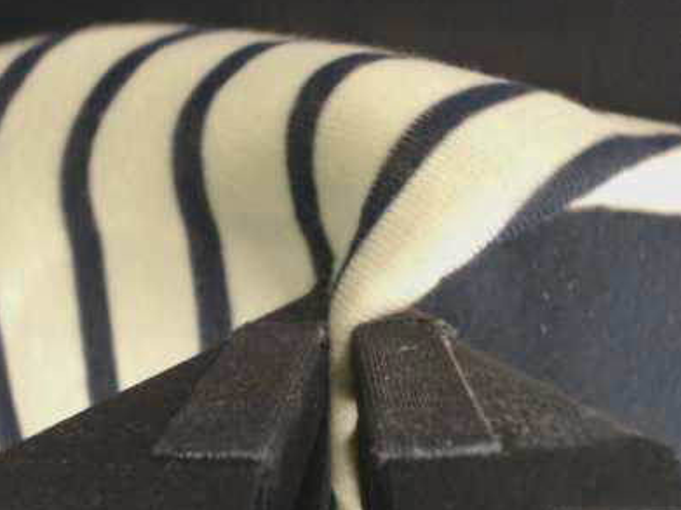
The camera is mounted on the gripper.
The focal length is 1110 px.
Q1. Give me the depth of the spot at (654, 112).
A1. 198 millimeters.

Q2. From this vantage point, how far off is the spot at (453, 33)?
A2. 198 millimeters.

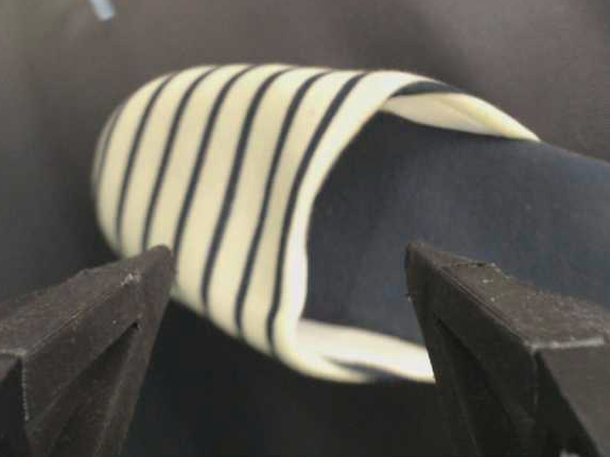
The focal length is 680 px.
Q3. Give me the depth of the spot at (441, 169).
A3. 248 millimeters.

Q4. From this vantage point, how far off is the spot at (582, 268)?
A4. 221 millimeters.

